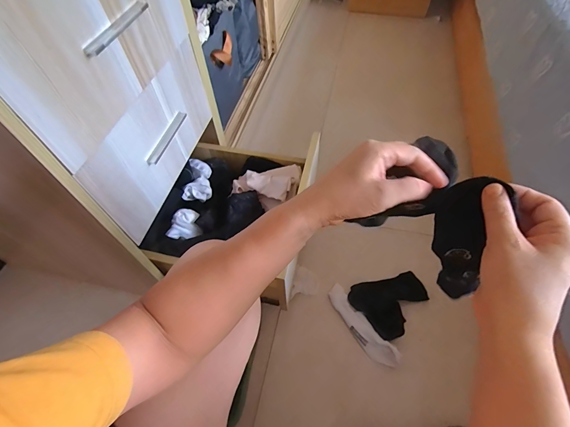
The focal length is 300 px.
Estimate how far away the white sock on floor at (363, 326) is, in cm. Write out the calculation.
Edge pixels: (329, 292), (395, 366)
Actual size ≈ 23.7 cm
Size in the image = √((395 − 329)² + (366 − 292)²) = 99 px
Distance = focal length × actual size / size in the image = 300 × 23.7 / 99 = 71.8 cm
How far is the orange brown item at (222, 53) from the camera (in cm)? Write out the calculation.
Edge pixels: (222, 31), (221, 68)
Actual size ≈ 10.2 cm
Size in the image = √((222 − 221)² + (68 − 31)²) = 37 px
Distance = focal length × actual size / size in the image = 300 × 10.2 / 37 = 82.7 cm
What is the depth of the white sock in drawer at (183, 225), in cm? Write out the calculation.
Edge pixels: (166, 232), (202, 232)
Actual size ≈ 7.7 cm
Size in the image = 202 − 166 = 36 px
Distance = focal length × actual size / size in the image = 300 × 7.7 / 36 = 64.2 cm
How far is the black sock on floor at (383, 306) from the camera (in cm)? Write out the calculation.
Edge pixels: (353, 284), (402, 336)
Actual size ≈ 17.5 cm
Size in the image = √((402 − 353)² + (336 − 284)²) = 71 px
Distance = focal length × actual size / size in the image = 300 × 17.5 / 71 = 73.9 cm
